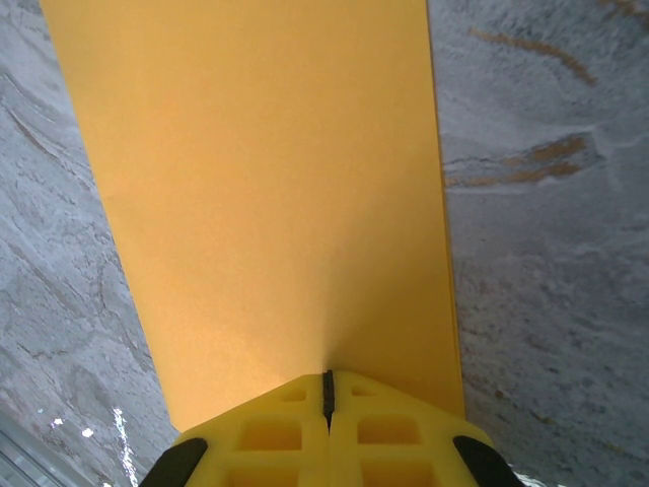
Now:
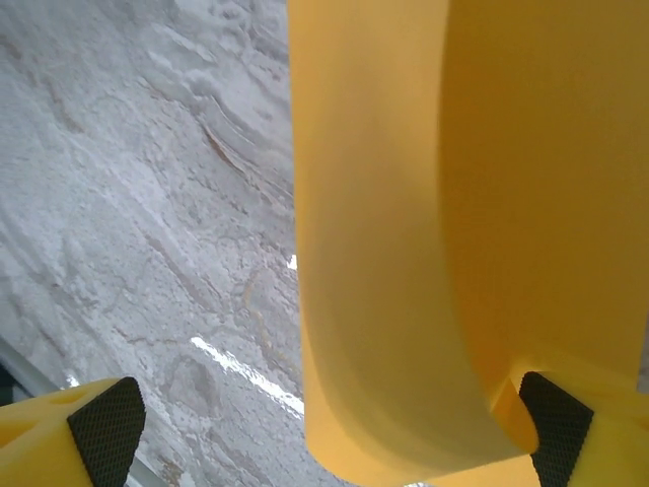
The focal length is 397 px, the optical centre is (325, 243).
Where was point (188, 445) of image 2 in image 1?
[108, 456]
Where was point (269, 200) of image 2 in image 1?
[86, 185]
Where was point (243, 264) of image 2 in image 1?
[89, 260]
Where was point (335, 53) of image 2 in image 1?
out of view
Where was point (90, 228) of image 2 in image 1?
out of view
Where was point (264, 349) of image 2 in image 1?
[132, 350]
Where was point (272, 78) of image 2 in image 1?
[43, 39]
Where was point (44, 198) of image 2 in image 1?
out of view
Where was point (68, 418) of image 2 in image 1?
on the gripper
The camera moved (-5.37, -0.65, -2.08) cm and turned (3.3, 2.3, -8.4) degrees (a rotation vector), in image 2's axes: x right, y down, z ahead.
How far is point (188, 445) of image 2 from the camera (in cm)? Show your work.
In image 1: (108, 456)
Lens distortion: small
Corrected for the turn = (108, 456) rotated by (-3.3, -2.3, 8.4) degrees = (47, 455)
Disparity in x = 47 − 188 = -141 px
Pixels from centre = 47 − 325 = -278 px
Depth = (focal length × move right − pixels from centre × move ahead) / disparity = (397 × (-5.37) − (-278) × (-2.08)) / (-141) = (-2131.89 − 578.24) / (-141) = -2710.13 / (-141) = 19.2 cm
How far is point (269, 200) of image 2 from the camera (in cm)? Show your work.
In image 1: (86, 185)
Lens distortion: small
Corrected for the turn = (86, 185) rotated by (-3.3, -2.3, 8.4) degrees = (76, 171)
Disparity in x = 76 − 269 = -193 px
Pixels from centre = 76 − 325 = -249 px
Depth = (focal length × move right − pixels from centre × move ahead) / disparity = (397 × (-5.37) − (-249) × (-2.08)) / (-193) = (-2131.89 − 517.92) / (-193) = -2649.81 / (-193) = 13.7 cm
